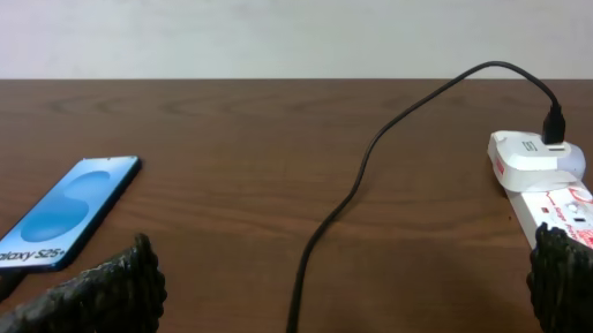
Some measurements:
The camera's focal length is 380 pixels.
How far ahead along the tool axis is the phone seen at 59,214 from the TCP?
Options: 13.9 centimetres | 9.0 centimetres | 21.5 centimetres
21.5 centimetres
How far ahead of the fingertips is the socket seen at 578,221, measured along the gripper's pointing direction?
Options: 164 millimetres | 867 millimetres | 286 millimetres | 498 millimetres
164 millimetres
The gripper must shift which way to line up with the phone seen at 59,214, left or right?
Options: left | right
left
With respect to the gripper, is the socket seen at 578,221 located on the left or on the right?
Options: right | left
right
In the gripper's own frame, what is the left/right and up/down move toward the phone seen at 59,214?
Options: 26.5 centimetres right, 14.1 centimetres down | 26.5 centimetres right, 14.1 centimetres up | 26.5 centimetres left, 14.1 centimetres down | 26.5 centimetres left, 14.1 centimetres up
26.5 centimetres left, 14.1 centimetres down
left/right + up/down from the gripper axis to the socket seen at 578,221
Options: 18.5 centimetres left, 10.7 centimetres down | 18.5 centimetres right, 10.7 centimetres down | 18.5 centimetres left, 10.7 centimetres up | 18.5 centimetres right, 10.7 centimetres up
18.5 centimetres right, 10.7 centimetres down
